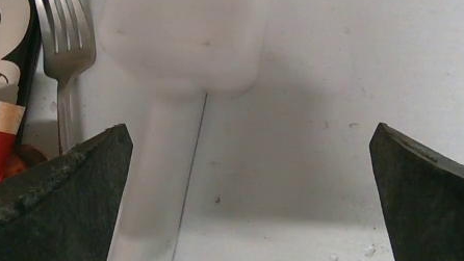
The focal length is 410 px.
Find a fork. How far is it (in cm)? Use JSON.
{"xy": [69, 42], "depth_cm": 20.2}
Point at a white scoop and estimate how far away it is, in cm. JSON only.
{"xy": [182, 24], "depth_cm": 15.6}
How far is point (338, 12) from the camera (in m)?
0.192
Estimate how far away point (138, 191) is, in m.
0.171
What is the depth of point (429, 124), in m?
0.174
